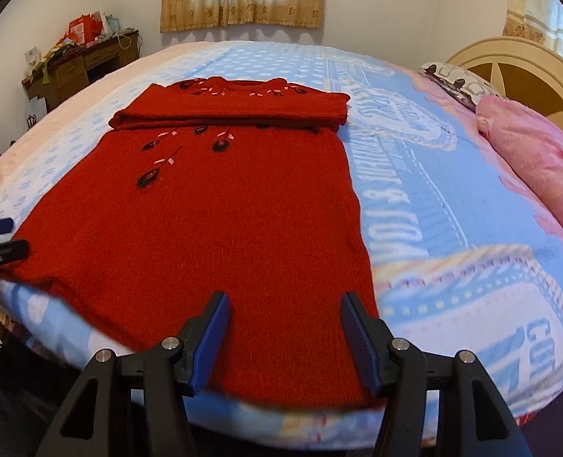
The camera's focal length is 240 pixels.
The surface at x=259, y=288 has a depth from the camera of 12.7 cm.
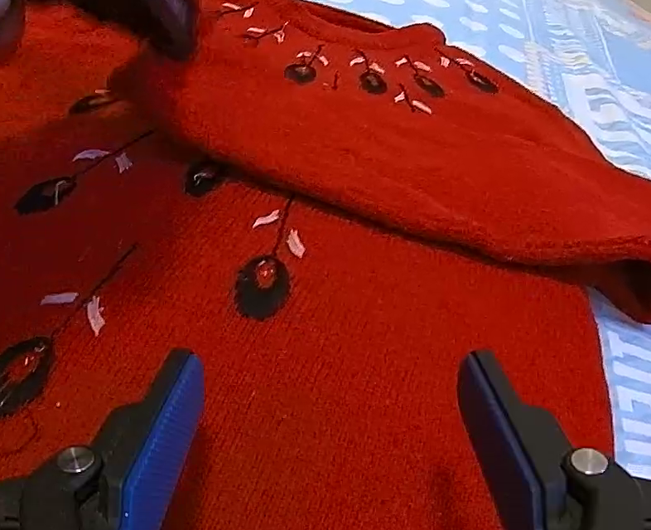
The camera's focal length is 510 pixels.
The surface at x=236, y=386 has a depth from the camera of 14.4 cm.
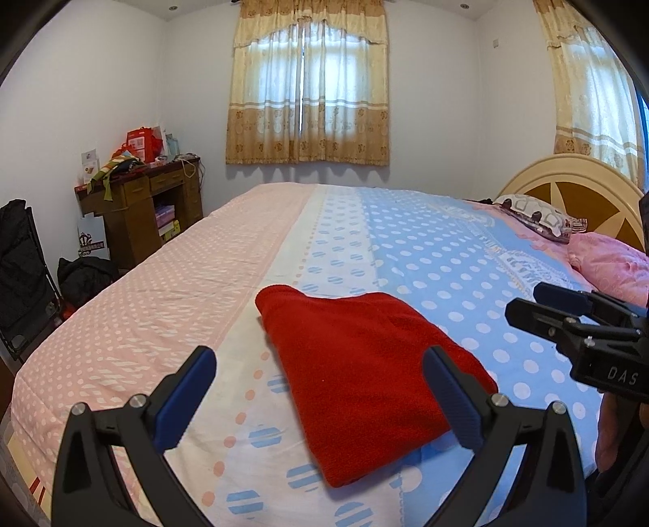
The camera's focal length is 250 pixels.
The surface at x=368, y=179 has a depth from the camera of 215.1 cm.
